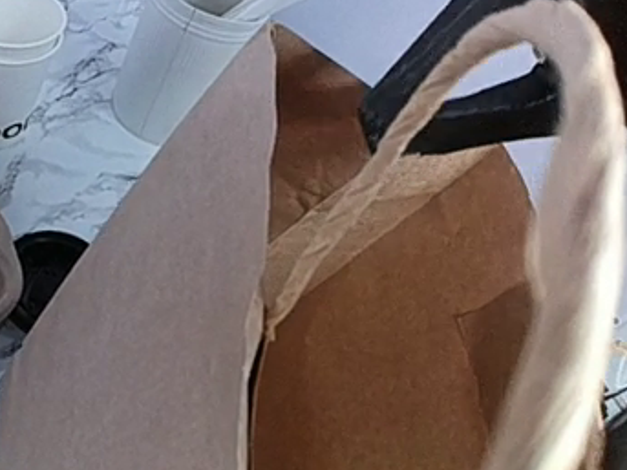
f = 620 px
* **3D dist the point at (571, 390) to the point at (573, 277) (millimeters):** 17
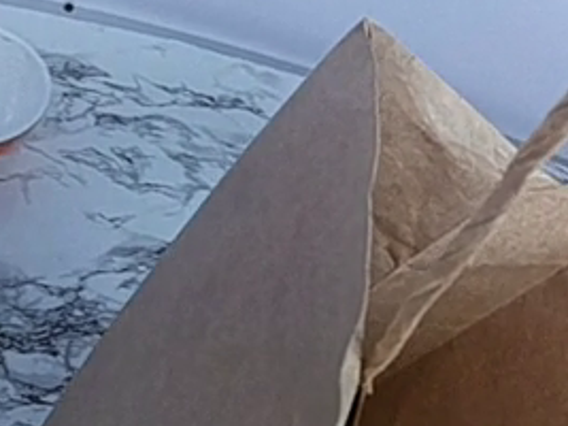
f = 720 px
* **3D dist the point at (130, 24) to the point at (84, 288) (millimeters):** 294
